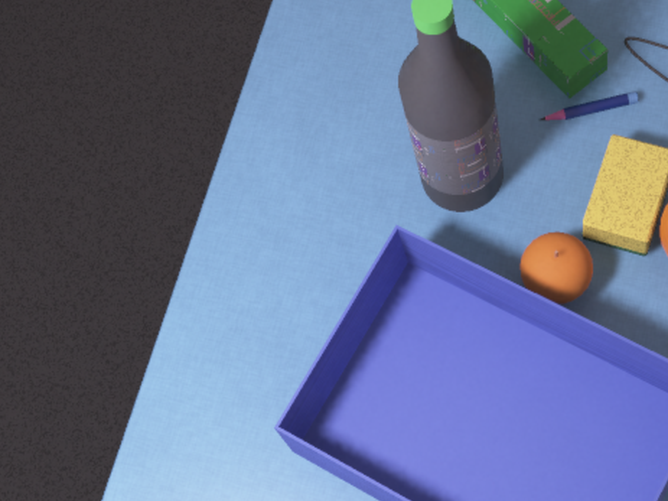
The sponge at column 628, row 195 is how far from the camera?
4.1 ft
How much is the distance from the marker at column 595, row 107 to the sponge at column 628, row 195?
0.4 ft
what depth is the point at column 263, row 132 at
4.5 ft
